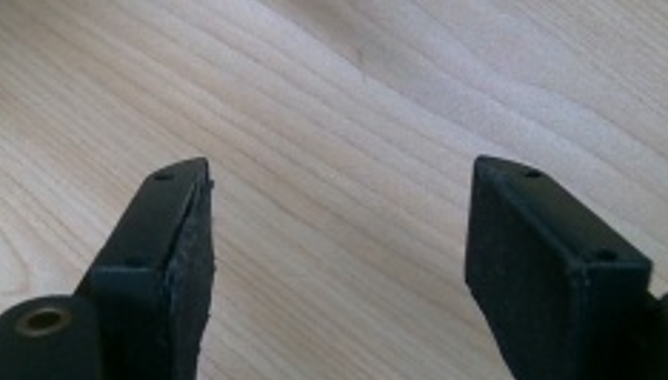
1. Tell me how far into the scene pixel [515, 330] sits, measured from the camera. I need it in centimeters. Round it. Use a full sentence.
The z-distance from the camera to pixel [515, 330] is 9 cm.
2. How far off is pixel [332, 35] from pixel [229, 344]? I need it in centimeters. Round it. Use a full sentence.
Pixel [332, 35] lies at a distance from pixel [229, 344] of about 9 cm.
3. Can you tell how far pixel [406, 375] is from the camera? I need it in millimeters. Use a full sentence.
Seen from the camera, pixel [406, 375] lies at a depth of 170 mm.
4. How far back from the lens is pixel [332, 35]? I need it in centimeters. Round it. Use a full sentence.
Measured from the camera, pixel [332, 35] is 17 cm away.
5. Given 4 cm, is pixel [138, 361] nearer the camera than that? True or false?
false
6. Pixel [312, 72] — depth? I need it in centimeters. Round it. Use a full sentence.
Pixel [312, 72] sits 17 cm from the camera.
